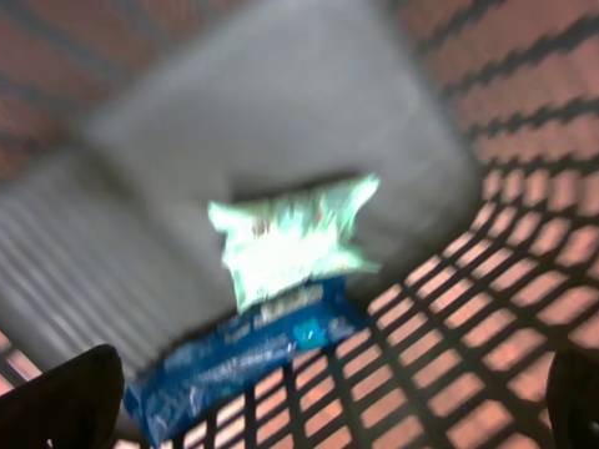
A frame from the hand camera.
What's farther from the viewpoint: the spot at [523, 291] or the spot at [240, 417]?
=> the spot at [240, 417]
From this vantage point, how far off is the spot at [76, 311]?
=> approx. 0.323 m
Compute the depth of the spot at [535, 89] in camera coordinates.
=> approx. 0.192 m
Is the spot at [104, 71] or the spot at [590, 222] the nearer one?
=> the spot at [590, 222]
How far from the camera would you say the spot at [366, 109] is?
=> approx. 0.311 m
